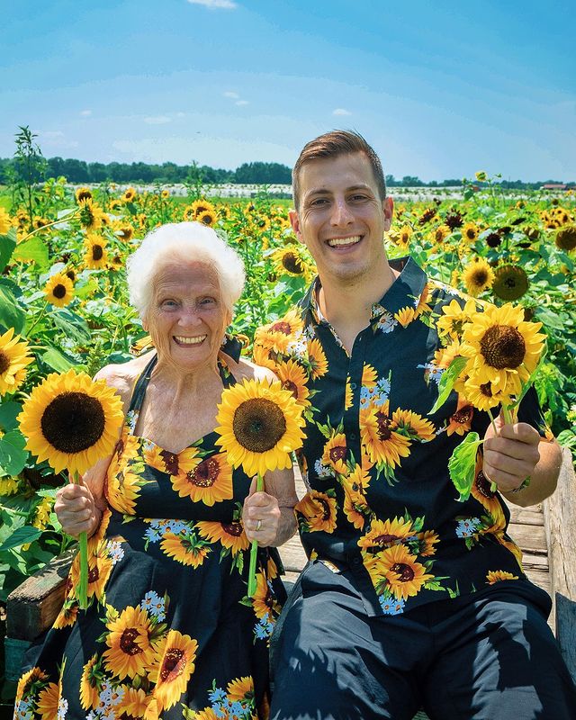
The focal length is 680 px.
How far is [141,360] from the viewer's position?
85.9 inches

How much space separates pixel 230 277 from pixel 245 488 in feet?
2.06

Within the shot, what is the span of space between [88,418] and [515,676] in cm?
110

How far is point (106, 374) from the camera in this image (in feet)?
6.98

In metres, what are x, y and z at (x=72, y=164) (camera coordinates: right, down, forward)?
(-6.49, -5.89, 20.52)

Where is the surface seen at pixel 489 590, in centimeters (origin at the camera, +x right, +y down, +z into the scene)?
(50, 58, 171)

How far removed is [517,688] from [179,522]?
0.94m

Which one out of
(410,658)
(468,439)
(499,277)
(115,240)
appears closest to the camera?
(468,439)

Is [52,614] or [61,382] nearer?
[61,382]

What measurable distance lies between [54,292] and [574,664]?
2.52m

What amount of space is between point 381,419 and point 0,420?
98 cm

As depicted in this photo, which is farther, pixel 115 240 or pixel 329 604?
pixel 115 240

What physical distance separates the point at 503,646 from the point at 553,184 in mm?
36400

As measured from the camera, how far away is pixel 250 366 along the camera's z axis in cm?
212

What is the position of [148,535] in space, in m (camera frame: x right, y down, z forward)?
(-0.39, 0.48, 1.88)

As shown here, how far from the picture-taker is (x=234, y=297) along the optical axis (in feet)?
6.84

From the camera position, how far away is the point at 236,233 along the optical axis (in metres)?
5.82

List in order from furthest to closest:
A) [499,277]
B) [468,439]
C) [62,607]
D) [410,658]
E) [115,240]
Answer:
[115,240], [499,277], [62,607], [410,658], [468,439]

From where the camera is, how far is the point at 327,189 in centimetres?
207

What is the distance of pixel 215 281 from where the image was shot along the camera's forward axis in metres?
2.04

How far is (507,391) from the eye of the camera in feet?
4.19

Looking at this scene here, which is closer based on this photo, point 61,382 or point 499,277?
point 61,382

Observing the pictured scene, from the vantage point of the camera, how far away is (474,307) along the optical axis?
1.47m
